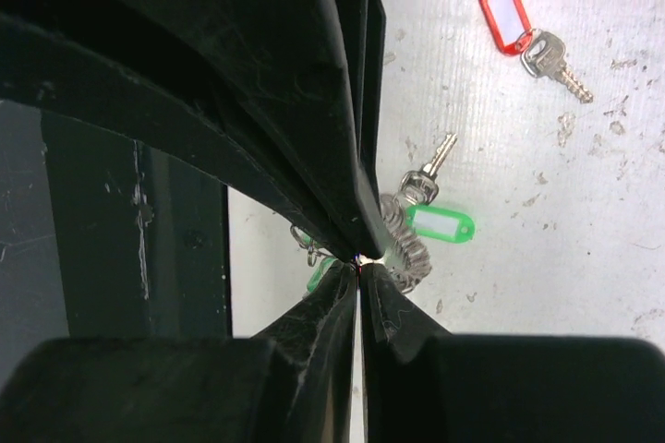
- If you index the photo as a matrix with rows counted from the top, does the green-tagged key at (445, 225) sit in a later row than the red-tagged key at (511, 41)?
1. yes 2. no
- 1
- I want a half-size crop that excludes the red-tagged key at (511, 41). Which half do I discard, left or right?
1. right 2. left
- 1
